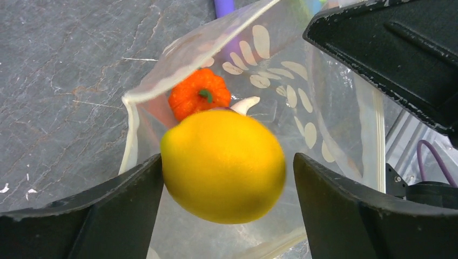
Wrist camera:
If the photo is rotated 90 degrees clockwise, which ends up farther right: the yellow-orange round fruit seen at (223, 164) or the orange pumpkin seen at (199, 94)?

the orange pumpkin

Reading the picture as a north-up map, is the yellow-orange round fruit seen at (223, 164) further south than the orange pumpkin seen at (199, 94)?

yes

